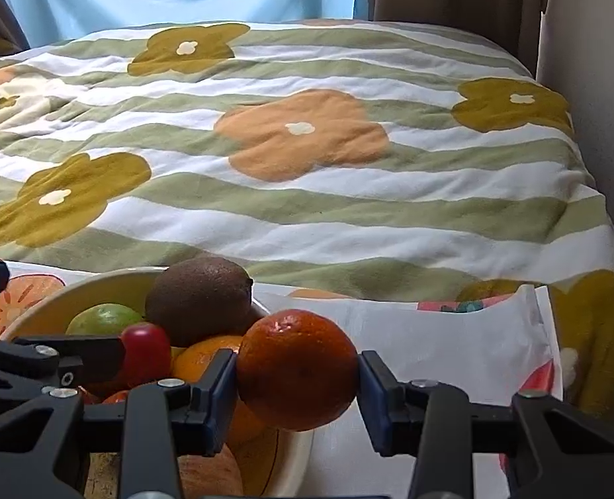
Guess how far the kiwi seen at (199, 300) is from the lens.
9.8 inches.
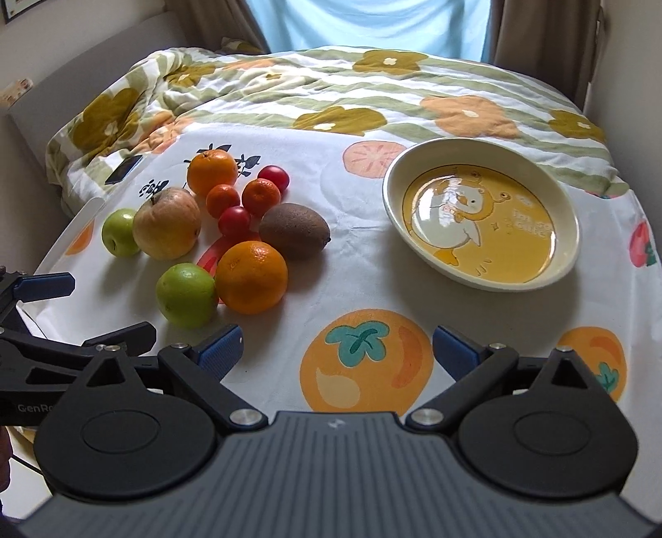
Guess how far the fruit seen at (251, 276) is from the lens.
8.6 inches.
